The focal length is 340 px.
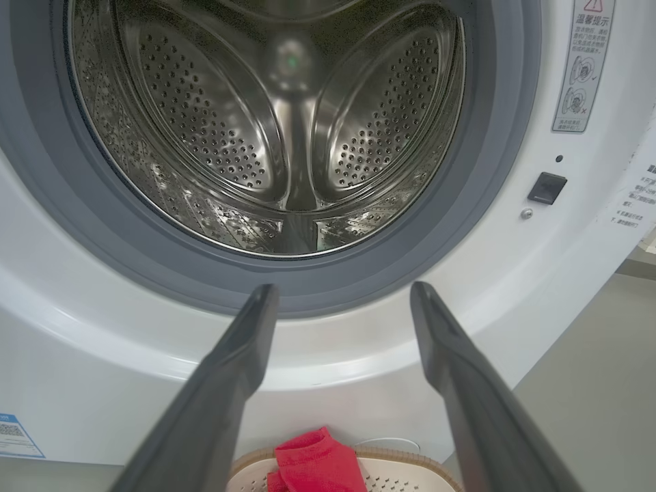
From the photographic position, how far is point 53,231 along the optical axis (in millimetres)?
247

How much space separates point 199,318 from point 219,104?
0.39m

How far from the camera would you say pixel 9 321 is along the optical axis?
0.27 m

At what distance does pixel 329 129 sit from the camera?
56.7cm

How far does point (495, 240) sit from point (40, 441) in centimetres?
53.3

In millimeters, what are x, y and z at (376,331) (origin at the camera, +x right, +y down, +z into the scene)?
(48, 84, 320)

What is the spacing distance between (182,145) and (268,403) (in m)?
0.45

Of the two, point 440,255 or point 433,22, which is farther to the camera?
point 433,22

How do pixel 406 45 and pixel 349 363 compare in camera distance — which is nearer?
pixel 349 363

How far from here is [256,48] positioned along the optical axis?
506 mm

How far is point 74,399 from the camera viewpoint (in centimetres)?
32.6

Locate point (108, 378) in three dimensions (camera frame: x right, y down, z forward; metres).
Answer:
(-0.204, 0.123, 0.309)

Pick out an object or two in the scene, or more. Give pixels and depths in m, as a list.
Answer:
- catch (547, 187): 0.243 m

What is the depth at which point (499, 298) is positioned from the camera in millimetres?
289

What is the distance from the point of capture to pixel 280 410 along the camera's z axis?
0.35 meters

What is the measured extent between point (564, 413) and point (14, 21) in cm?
95.7

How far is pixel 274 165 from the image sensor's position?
607 mm
